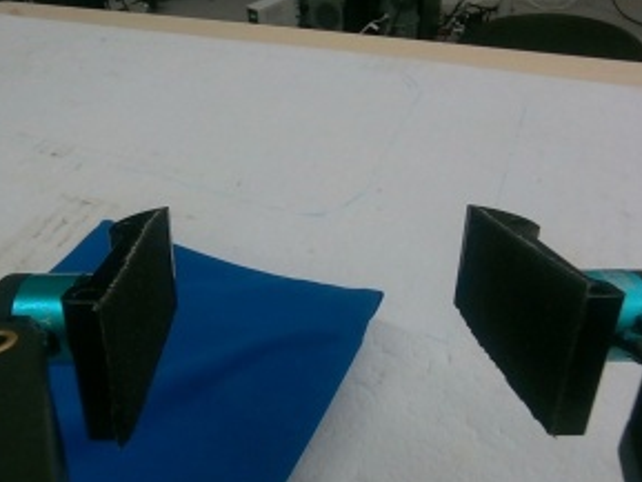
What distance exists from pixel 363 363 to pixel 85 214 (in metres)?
0.197

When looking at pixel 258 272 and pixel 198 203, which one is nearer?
pixel 258 272

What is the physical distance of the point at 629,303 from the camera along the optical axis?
82 millimetres

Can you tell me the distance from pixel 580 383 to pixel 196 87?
1.254 feet

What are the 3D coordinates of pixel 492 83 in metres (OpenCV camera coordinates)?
(0.124, -0.116, 0.369)

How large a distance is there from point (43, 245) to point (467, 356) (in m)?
0.239

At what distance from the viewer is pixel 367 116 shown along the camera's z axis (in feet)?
1.142

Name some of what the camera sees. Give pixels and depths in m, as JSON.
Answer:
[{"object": "blue cloth", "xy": [243, 367], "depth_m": 0.201}]

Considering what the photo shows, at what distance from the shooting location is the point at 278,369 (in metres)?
0.200

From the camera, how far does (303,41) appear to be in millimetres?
451

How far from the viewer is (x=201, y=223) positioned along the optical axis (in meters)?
0.278

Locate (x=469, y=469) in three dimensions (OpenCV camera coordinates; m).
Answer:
(0.053, 0.082, 0.178)

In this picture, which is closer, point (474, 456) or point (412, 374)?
point (474, 456)

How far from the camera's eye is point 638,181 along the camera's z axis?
283 mm

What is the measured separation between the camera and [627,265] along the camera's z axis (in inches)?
9.51

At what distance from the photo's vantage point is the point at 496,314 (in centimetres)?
9.7

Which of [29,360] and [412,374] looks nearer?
[29,360]

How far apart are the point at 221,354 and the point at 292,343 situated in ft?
0.103
